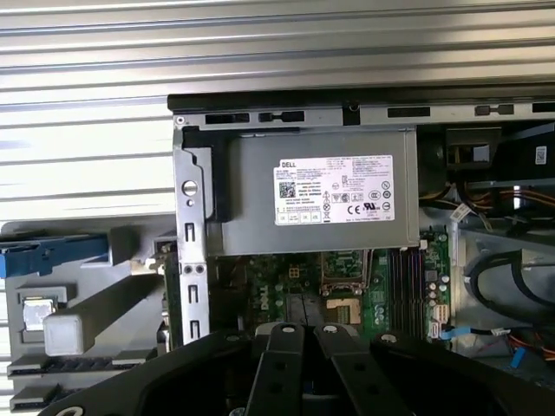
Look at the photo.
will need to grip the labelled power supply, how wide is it 3.1 in
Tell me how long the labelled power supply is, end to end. 4.8 in
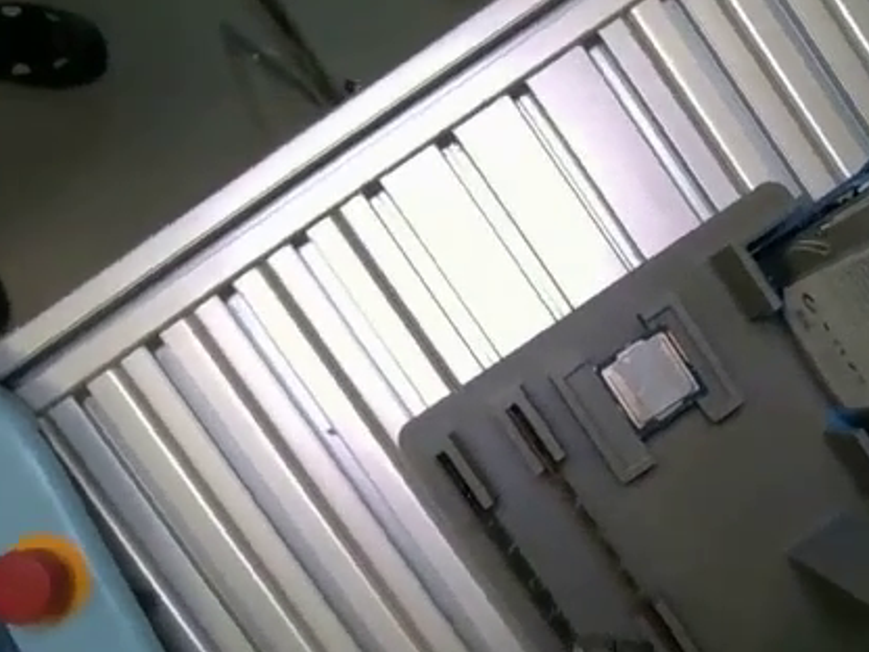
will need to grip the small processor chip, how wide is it 1.4 in
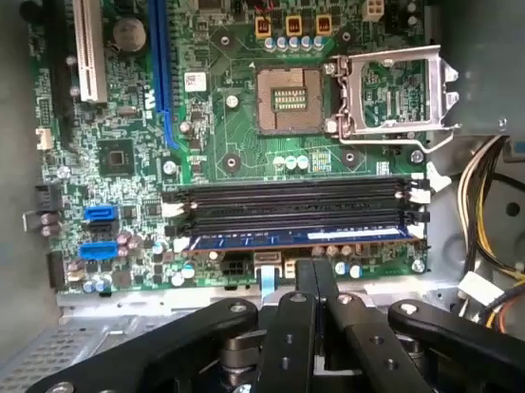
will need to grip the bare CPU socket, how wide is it 1.6 in
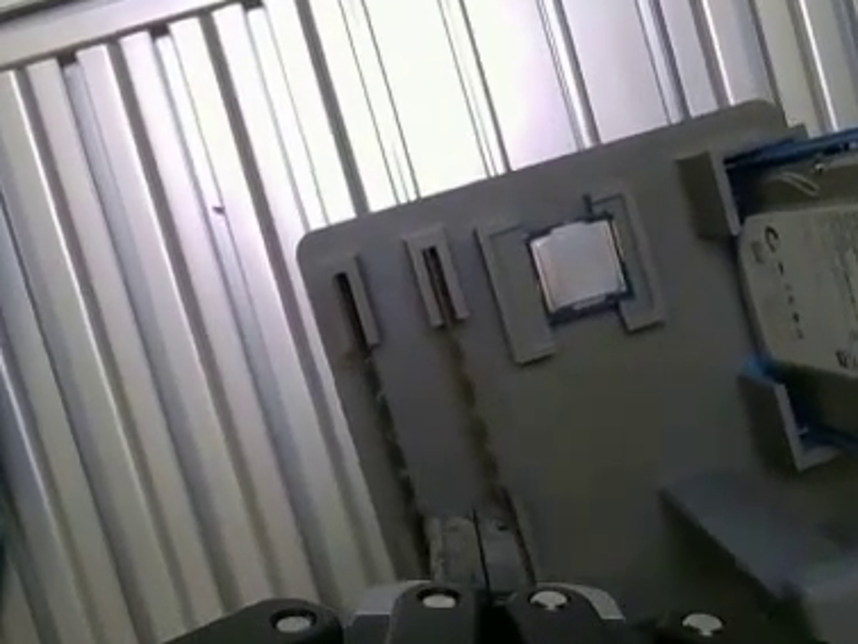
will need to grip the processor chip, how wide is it 1.3 in
